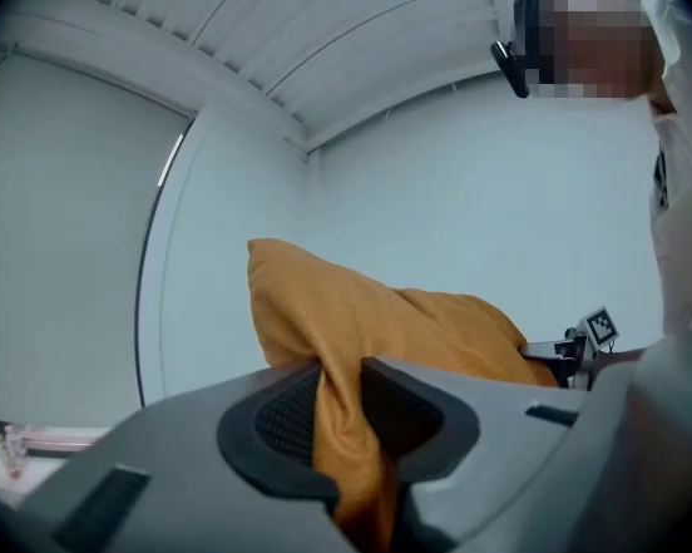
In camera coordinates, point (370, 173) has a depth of 134 centimetres.
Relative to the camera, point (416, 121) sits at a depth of 117 centimetres.
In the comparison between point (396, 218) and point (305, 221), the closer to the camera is point (396, 218).
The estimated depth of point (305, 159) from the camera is 163 centimetres.
